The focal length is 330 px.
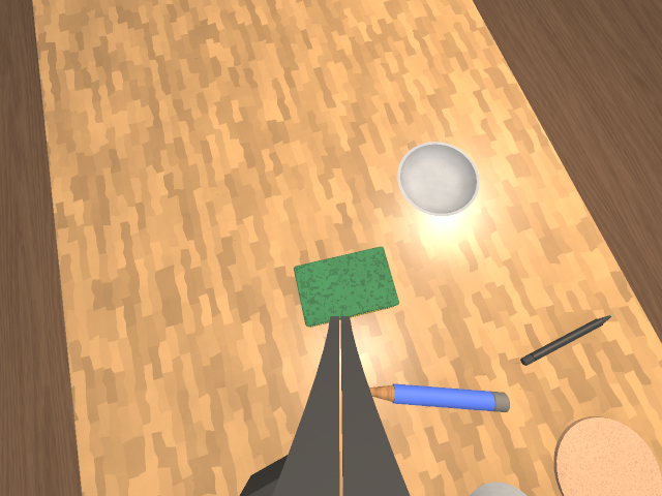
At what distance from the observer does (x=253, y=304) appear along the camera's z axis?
12.61 inches

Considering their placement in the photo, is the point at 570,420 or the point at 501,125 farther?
the point at 501,125

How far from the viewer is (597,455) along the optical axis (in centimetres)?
28.3

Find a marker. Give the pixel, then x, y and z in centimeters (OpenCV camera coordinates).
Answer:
(443, 397), at (9.8, 13.0, 28.4)

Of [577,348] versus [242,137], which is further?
[242,137]

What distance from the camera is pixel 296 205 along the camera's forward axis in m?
0.35

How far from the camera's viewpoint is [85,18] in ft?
1.35

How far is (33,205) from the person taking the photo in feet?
3.29

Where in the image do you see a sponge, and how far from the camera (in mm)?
(345, 286), 293 mm

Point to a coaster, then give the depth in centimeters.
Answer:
(604, 461), 28.2 centimeters

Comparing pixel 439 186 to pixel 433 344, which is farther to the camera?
pixel 439 186

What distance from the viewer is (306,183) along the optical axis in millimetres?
354

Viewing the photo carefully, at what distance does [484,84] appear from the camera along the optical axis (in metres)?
0.39

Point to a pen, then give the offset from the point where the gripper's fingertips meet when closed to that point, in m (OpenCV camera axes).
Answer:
(564, 340), offset (0.214, 0.054, 0.167)

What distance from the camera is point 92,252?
33.3 centimetres

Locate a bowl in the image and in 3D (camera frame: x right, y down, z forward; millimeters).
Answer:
[438, 179], at (115, -74, 351)

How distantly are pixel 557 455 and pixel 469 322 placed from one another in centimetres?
12.9

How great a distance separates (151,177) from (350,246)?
229 millimetres

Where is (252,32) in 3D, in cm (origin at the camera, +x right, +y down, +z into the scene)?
(-9.7, -26.9, 40.7)

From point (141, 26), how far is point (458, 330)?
1.695 feet

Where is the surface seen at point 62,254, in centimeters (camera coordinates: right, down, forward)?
(-27.4, 0.7, 33.3)

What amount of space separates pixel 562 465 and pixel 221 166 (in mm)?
429
